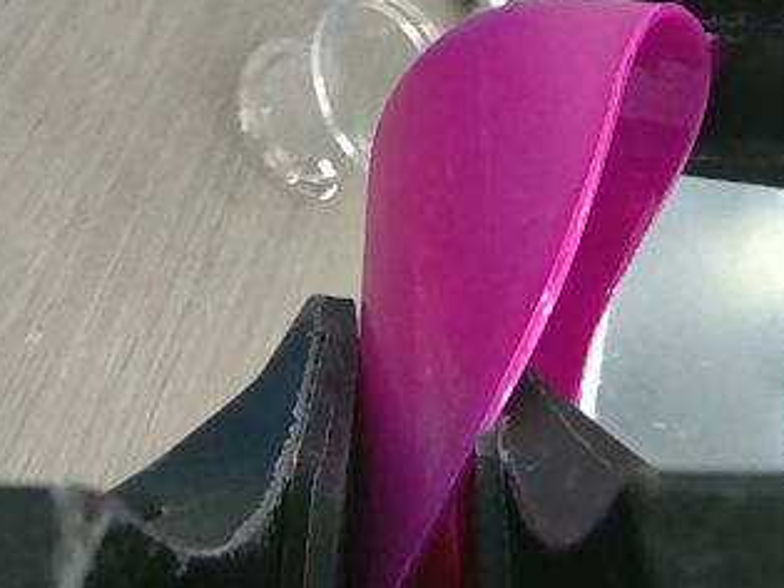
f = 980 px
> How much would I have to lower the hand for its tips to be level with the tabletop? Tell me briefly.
I'd estimate 20.9 cm.
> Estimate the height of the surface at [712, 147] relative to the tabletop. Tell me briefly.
Its height is 23.9 cm.
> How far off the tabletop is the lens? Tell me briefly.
It's 30.2 cm up.
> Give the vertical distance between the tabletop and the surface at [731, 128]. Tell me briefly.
It's 24.2 cm up.
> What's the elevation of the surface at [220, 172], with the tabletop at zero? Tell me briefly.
Its height is 0.0 cm.
